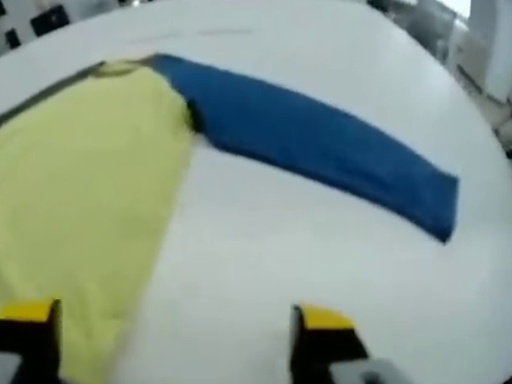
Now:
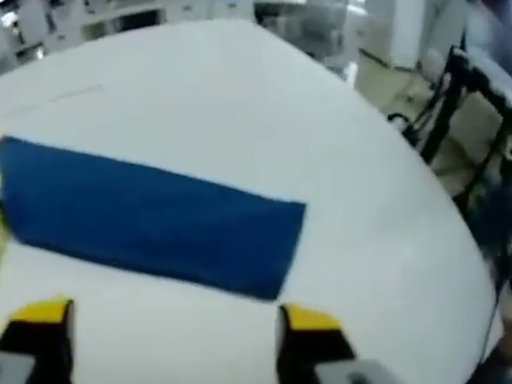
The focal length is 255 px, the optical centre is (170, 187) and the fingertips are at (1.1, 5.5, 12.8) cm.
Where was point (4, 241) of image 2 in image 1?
[191, 144]
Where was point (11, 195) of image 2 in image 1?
[190, 101]
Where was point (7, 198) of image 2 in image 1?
[188, 102]
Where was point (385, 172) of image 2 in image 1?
[492, 174]
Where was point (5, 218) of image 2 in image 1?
[195, 120]
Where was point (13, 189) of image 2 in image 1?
[190, 96]
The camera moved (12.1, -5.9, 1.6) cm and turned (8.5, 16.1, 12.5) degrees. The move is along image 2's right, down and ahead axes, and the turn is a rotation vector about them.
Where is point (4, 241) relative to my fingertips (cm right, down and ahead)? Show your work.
Same point in image 1: (191, 144)
Lens distortion: too large to triangulate
Depth ≈ 21.9 cm
Right of the camera ≈ -17.2 cm
Down from the camera ≈ 5.6 cm
From the fingertips = (right, down, depth) - fingertips = (-17.2, 5.6, 21.9) - (1.1, 5.5, 12.8) = (-18.3, 0.1, 9.1) cm
Is that point where the fingertips would close? no
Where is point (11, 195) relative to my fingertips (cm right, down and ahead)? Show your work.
Same point in image 1: (190, 101)
Lens distortion: too large to triangulate
Depth ≈ 25.5 cm
Right of the camera ≈ -18.5 cm
Down from the camera ≈ 0.9 cm
From the fingertips = (right, down, depth) - fingertips = (-18.5, 0.9, 25.5) - (1.1, 5.5, 12.8) = (-19.6, -4.6, 12.7) cm
Is that point where the fingertips would close? no
